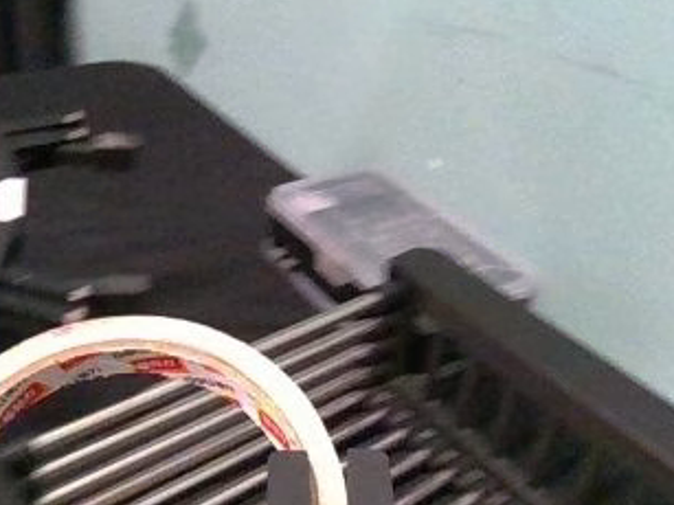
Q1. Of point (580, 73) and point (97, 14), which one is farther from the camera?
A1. Point (97, 14).

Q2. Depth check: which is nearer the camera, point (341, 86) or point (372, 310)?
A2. Point (372, 310).

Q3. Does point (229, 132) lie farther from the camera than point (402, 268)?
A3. Yes.

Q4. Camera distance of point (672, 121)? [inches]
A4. 16.4 inches.

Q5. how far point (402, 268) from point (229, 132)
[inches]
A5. 14.0 inches.

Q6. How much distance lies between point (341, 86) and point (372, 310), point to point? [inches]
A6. 9.5 inches.

